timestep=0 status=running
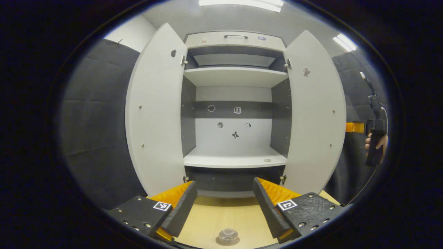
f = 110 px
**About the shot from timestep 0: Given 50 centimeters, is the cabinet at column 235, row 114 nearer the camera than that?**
No

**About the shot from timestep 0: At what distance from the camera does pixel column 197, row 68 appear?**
61.7 centimeters

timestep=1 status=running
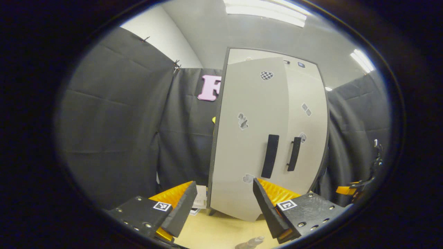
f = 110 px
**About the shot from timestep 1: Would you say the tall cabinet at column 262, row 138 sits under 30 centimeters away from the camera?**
No

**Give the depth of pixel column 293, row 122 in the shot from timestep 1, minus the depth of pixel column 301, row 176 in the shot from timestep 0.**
9.7 centimeters

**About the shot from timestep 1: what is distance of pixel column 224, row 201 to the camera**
42.0 centimeters

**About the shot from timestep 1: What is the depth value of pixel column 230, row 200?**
40.7 centimeters

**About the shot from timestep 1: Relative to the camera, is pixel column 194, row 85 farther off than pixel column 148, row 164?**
Yes

